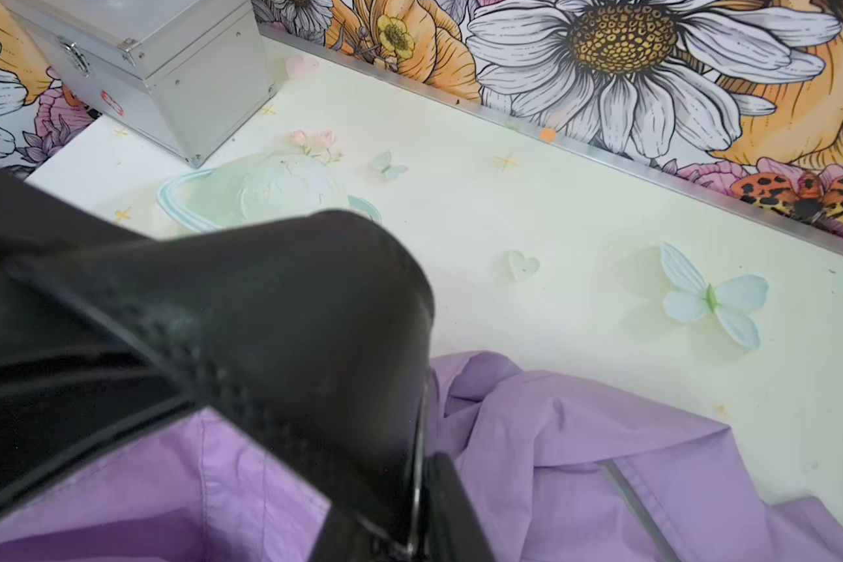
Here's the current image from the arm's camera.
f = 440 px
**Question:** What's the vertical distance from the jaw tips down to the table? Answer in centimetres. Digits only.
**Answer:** 31.3

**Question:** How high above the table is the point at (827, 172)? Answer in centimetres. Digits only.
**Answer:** 5.8

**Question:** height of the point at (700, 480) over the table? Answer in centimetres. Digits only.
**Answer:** 5.4

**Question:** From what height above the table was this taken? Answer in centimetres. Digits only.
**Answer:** 42.0

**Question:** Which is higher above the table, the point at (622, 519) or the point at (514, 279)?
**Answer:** point at (622, 519)

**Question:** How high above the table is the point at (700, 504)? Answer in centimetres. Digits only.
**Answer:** 4.6

